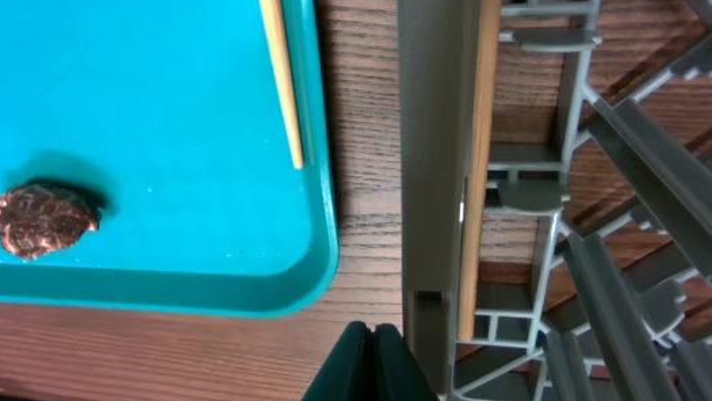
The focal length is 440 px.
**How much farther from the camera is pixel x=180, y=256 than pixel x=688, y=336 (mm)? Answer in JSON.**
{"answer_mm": 39}

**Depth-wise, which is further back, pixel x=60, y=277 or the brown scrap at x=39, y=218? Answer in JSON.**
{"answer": "pixel x=60, y=277"}

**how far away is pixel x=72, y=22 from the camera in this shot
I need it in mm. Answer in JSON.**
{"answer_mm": 169}

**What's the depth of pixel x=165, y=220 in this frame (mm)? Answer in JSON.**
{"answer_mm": 213}

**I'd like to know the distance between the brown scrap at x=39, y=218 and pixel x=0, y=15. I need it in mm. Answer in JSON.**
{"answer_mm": 82}

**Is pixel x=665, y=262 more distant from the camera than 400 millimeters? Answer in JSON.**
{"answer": false}

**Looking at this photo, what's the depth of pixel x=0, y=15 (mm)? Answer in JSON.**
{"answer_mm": 174}

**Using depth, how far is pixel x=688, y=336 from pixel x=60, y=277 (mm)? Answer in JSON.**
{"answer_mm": 307}

